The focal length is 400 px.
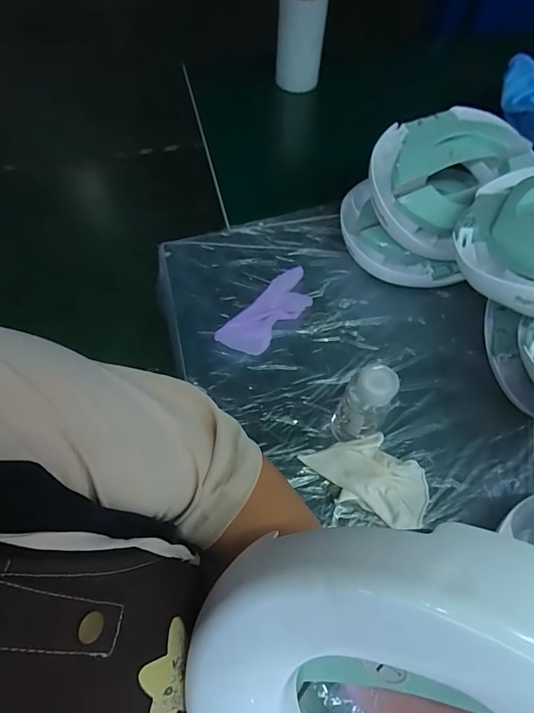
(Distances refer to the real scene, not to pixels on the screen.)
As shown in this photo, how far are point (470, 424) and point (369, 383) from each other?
21.8cm

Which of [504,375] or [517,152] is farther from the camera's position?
[517,152]

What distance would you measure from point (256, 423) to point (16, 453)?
410mm

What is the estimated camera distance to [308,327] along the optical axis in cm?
66.9

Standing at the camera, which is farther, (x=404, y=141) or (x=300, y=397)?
(x=404, y=141)

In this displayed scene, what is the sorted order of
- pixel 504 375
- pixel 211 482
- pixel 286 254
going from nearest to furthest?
pixel 211 482 < pixel 504 375 < pixel 286 254

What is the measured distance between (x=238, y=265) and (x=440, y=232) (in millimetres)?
328

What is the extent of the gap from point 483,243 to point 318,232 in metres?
0.310

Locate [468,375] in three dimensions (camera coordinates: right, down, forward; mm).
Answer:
(311, 32, 627)

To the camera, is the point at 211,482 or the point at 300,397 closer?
the point at 211,482

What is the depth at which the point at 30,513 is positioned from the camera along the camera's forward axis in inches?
7.13

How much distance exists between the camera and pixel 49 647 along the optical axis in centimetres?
17.3

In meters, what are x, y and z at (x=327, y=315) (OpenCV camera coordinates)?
(0.099, -0.063, 0.680)

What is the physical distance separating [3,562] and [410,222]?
2.117ft

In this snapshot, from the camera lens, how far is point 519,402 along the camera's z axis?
0.571 metres

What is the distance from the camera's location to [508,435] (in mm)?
571

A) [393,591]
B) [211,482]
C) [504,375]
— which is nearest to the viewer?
[393,591]

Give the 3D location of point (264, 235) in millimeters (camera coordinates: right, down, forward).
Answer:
(-5, -214, 768)

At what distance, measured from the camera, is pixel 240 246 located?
0.762 metres

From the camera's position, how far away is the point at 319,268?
29.03 inches

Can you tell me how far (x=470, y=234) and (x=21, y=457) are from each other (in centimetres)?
55.4

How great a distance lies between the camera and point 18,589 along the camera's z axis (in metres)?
0.170

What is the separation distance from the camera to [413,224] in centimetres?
64.1
